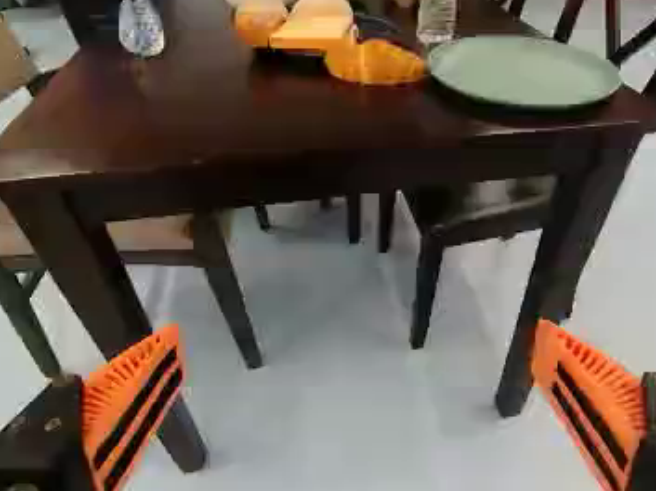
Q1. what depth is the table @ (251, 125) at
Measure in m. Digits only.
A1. 0.508

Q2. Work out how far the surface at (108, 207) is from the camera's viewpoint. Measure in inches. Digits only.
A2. 19.0

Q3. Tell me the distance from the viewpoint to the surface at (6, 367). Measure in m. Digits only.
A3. 1.137

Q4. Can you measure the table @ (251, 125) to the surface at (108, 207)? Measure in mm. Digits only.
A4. 174

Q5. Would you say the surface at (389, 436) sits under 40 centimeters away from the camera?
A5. no

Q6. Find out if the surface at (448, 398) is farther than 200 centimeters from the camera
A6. no

